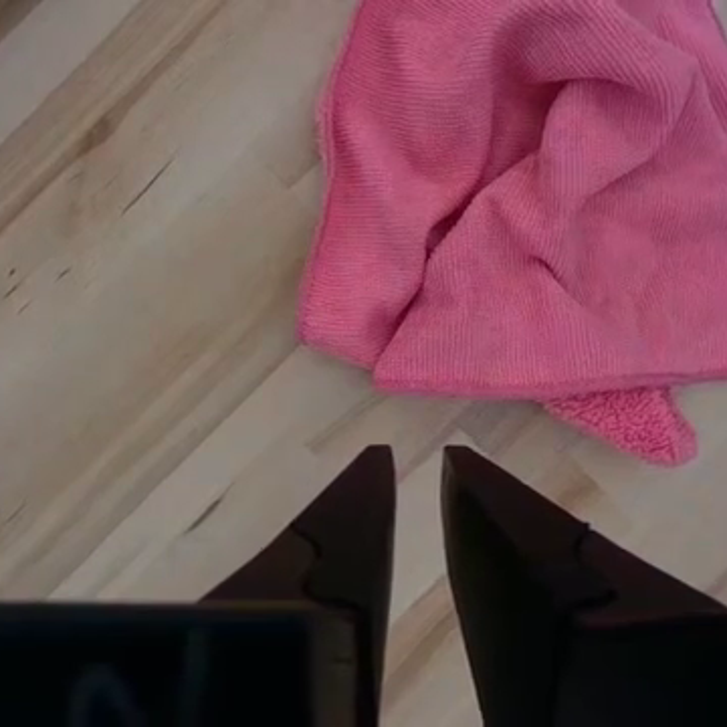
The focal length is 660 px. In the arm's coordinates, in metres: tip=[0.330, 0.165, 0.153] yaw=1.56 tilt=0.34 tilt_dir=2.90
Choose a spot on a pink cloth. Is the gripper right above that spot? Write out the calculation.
Pink cloth: pixel (550, 265)
Where the gripper would land: (357, 410)
Gap right in the image ≈ 0.071 m
Gap up in the image ≈ 0.057 m
Image right, in the arm's axes = (cos(yaw), sin(yaw)) = (cos(1.56), sin(1.56)) = (0.011, 1.000)
Image up, in the arm's axes = (-sin(yaw), cos(yaw)) = (-1.000, 0.011)
Move = gap right × image right + gap up × image up = 0.071 × (0.011, 1.000) + 0.057 × (-1.000, 0.011) = (-0.056, 0.072) m
Goal = tip + move = (0.330, 0.165) + (-0.056, 0.072) = (0.274, 0.237) m
Distance to move = √((-0.056)² + 0.072²) = 0.091 m
Lined up (within 0.02 m)? 0.091 ≥ 0.02, so no
